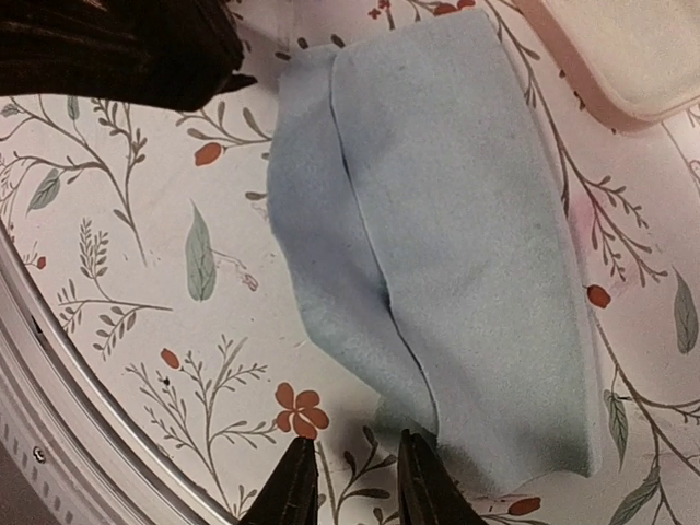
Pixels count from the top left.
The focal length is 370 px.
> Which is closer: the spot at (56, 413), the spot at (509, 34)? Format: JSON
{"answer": "spot at (509, 34)"}
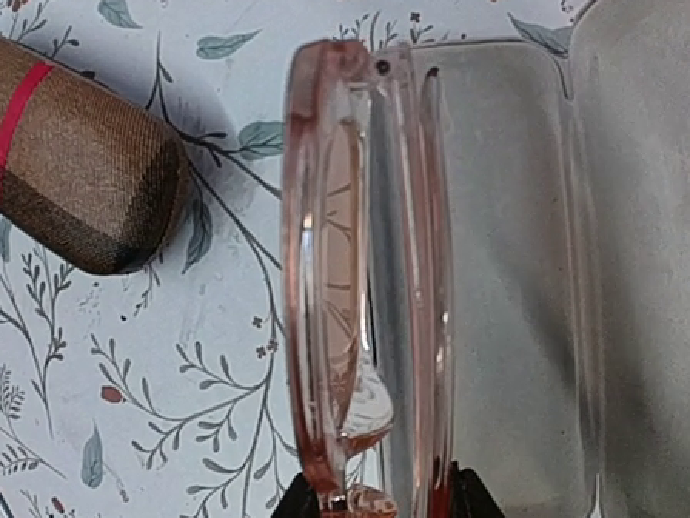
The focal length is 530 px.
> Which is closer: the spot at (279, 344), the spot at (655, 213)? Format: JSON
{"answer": "spot at (655, 213)"}
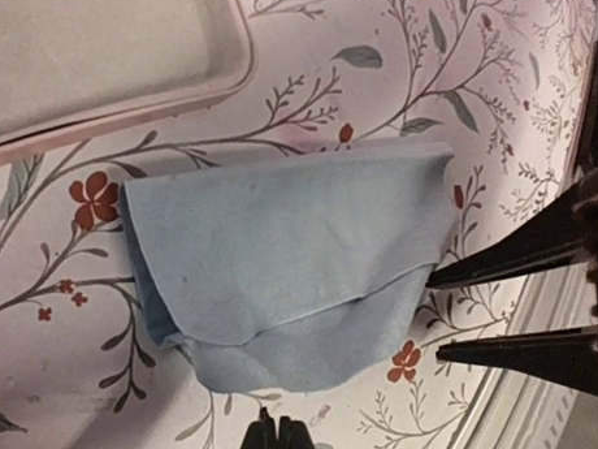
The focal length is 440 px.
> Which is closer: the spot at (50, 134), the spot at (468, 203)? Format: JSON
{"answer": "spot at (50, 134)"}
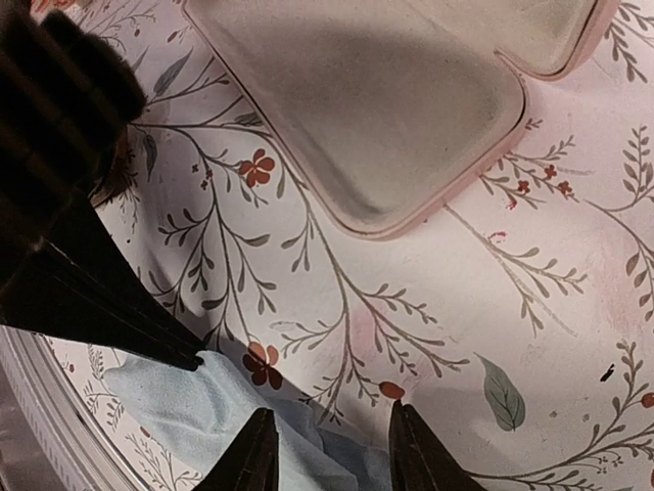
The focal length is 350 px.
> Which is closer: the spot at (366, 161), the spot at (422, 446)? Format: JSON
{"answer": "spot at (422, 446)"}
